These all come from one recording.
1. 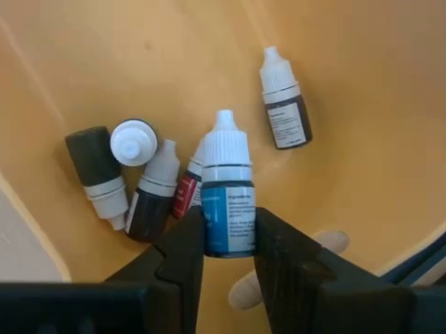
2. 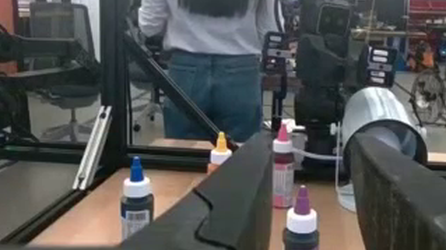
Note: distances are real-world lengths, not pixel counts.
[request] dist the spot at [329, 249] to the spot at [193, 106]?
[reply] approx. 38.3 centimeters
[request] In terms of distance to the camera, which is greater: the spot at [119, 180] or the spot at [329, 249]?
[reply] the spot at [119, 180]
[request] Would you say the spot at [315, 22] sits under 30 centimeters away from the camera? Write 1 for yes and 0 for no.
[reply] 0
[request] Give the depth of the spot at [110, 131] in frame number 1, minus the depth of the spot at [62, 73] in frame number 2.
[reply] -84.5 centimeters
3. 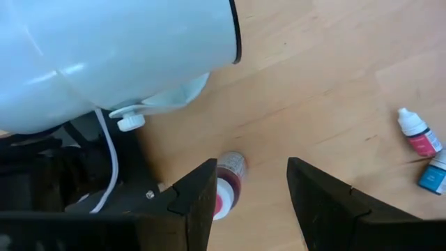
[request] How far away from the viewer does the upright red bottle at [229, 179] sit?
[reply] approx. 16.9 centimeters
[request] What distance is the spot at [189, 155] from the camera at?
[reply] approx. 25.6 centimeters
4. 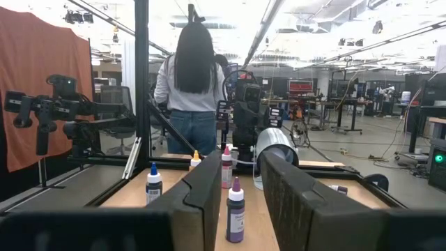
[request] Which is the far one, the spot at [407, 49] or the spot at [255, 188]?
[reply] the spot at [407, 49]
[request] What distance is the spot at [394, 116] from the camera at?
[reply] approx. 489.3 centimeters
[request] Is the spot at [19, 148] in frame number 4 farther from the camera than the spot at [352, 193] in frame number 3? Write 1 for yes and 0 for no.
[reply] 1
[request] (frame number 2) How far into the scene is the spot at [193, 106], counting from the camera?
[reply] approx. 83.7 centimeters
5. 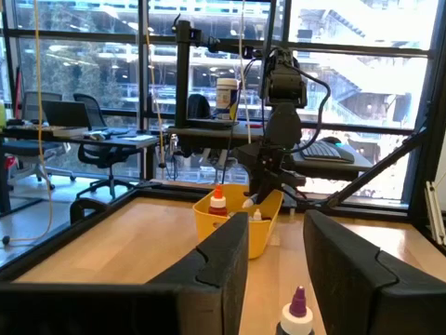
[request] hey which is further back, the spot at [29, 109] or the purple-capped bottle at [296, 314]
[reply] the spot at [29, 109]
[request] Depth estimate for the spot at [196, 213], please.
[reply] approx. 52.5 centimeters
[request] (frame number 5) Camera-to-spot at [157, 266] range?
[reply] approx. 48.8 centimeters
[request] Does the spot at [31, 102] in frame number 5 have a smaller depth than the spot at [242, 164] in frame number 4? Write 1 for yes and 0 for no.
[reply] 0
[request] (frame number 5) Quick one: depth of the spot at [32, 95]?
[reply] approx. 337.9 centimeters
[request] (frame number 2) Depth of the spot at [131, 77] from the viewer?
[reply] approx. 86.3 centimeters
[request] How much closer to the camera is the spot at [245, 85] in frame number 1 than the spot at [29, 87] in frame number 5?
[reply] 327.8 centimeters
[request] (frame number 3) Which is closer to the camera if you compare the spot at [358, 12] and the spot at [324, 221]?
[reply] the spot at [324, 221]
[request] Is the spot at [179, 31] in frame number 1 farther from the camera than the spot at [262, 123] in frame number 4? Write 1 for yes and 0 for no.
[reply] 0
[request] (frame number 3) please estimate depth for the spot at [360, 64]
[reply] approx. 22.8 centimeters
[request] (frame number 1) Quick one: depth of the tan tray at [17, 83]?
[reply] approx. 12.5 centimeters
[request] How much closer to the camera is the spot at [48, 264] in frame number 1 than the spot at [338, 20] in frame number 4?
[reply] 429.7 centimeters
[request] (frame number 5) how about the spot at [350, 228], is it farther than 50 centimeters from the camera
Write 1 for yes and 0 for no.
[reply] 1
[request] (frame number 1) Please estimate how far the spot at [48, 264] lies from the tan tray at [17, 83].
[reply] approx. 8.8 centimeters
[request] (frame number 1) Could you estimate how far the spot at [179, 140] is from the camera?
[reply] approx. 14.9 centimeters
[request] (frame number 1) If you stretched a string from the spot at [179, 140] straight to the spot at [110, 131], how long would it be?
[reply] approx. 3.3 centimeters
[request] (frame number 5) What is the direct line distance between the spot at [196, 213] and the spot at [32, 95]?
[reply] approx. 359.4 centimeters
